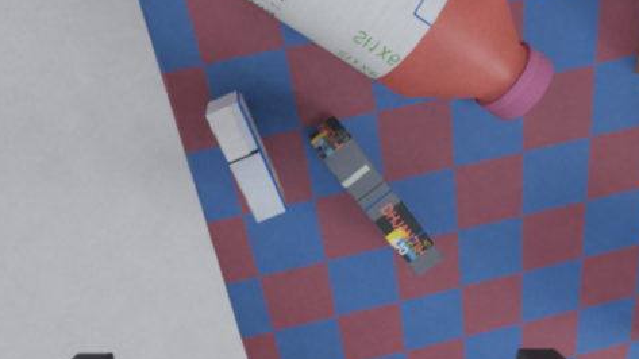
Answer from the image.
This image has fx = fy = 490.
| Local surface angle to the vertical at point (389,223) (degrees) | 90 |
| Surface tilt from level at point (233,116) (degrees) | 0 |
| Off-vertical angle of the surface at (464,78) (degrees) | 49 |
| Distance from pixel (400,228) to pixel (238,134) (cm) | 8.4 |
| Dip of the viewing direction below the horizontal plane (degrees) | 69 |
